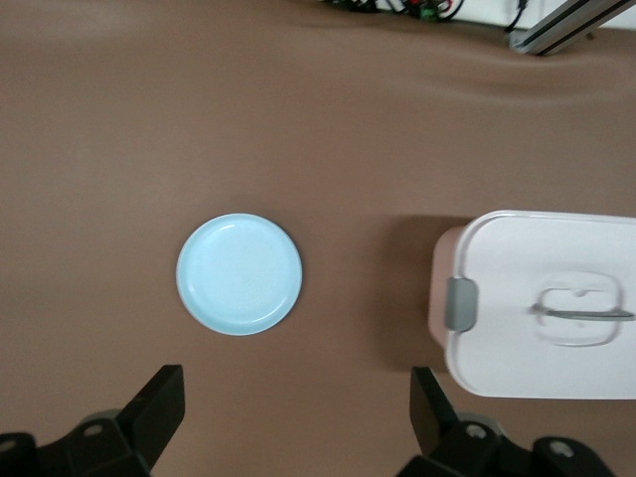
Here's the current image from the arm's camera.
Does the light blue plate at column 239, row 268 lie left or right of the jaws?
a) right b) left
b)
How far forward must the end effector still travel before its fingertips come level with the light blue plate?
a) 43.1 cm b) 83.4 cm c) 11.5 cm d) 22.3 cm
a)
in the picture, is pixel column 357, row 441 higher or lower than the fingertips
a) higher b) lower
b)
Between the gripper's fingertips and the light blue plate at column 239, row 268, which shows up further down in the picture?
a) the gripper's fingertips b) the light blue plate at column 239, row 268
a)
